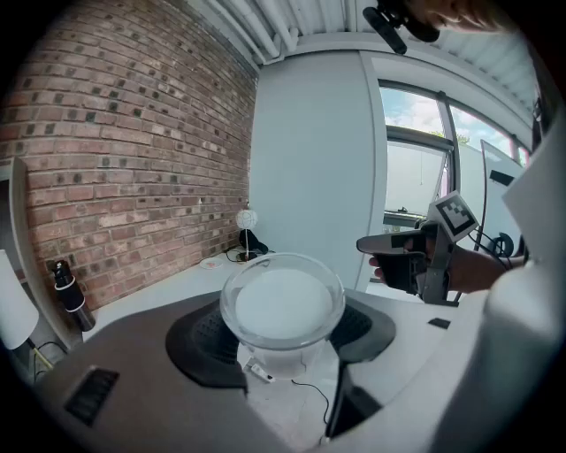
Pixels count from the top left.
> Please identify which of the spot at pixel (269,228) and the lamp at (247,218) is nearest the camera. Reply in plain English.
That's the lamp at (247,218).
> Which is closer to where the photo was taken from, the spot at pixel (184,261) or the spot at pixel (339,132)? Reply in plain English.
The spot at pixel (184,261) is nearer.
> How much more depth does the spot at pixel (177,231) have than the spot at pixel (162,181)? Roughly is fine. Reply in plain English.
Around 12 cm, I think.
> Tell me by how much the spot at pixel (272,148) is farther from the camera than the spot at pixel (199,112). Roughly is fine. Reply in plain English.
The spot at pixel (272,148) is farther by 50 cm.
